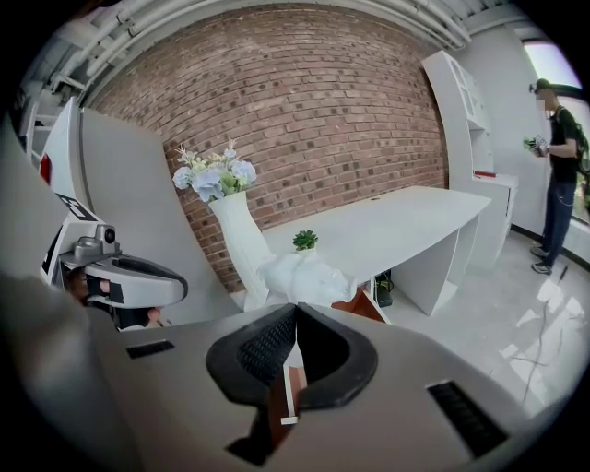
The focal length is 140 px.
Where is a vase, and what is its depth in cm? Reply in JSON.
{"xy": [242, 244], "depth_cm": 26.1}
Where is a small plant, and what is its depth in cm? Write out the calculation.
Location: (305, 241)
Edges: (292, 242), (317, 238)
Size in the image = √((317 − 292)² + (242 − 238)²) = 25 px
Real size ≈ 6.8 cm
Depth = focal length × real size / size in the image = 140 × 6.8 / 25 = 38.1 cm
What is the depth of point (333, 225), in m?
0.606
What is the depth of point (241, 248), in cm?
26.2
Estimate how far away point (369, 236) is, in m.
0.437
